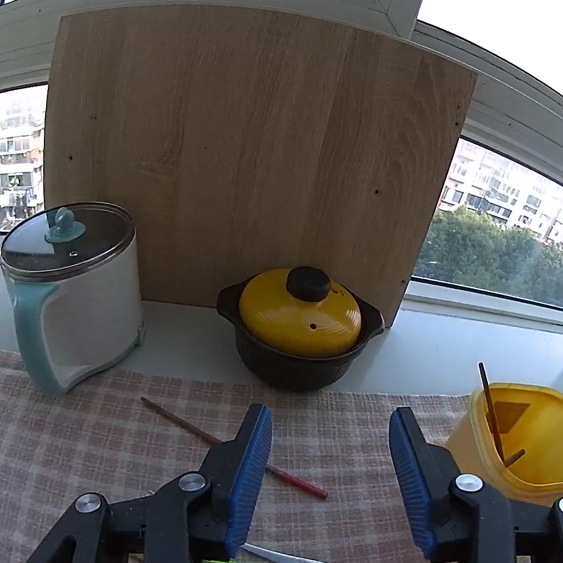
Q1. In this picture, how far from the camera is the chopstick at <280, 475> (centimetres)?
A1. 32.8 centimetres.

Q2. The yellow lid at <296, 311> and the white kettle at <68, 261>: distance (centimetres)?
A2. 24.5 centimetres.

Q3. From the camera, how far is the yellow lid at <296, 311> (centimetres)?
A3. 38.3 centimetres.

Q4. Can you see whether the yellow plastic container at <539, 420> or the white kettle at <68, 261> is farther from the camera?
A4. The yellow plastic container.

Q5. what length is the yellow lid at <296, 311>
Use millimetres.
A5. 143 millimetres.

